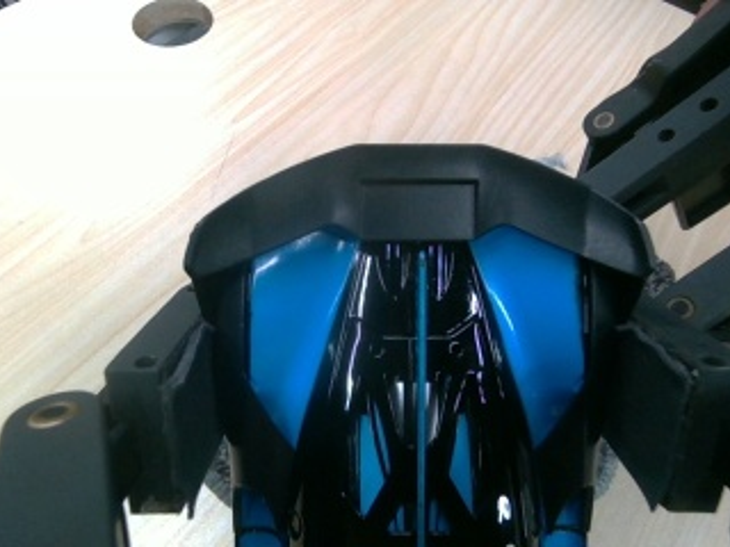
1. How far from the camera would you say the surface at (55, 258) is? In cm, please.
The surface at (55, 258) sits about 22.6 centimeters away.
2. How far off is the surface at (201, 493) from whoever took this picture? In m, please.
It's 0.186 meters away.
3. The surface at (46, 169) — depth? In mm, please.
249 millimeters from the camera.
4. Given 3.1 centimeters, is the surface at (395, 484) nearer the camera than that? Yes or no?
no
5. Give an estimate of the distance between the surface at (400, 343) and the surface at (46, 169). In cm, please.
Looks like 24.9 centimeters.
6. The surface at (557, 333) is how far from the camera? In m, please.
Depth: 0.076 meters.
